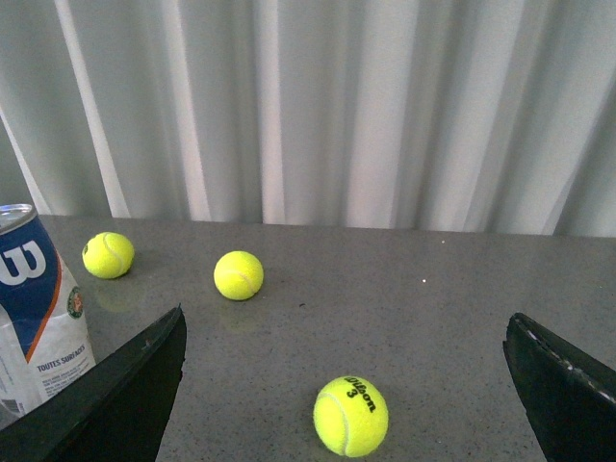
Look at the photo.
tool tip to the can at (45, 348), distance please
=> approximately 29.6 cm
